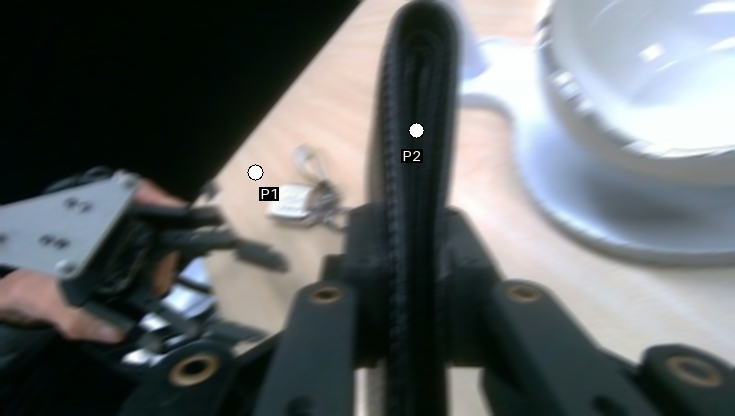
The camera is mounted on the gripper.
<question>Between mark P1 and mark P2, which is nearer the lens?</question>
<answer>mark P2</answer>
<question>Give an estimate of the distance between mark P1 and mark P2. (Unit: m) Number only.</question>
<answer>0.409</answer>
